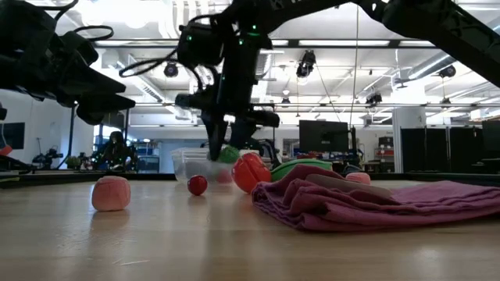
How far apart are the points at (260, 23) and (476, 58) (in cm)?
33.4
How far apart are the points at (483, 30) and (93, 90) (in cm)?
57.3
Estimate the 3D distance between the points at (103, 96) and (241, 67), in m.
0.238
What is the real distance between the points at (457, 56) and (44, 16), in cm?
65.5
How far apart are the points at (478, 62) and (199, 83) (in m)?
0.439
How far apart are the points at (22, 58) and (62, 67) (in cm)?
4.5
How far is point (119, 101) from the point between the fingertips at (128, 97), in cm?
3.2
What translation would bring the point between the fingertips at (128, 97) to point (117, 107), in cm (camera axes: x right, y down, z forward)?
-2.7, 1.3, 1.8
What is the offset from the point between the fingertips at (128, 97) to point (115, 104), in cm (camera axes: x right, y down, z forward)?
-3.1, 0.8, 1.9
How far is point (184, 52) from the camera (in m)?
0.423
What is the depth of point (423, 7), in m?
0.372
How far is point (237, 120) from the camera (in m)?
0.462
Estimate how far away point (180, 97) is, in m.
0.379
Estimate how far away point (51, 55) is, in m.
0.333
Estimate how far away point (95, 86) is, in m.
0.366
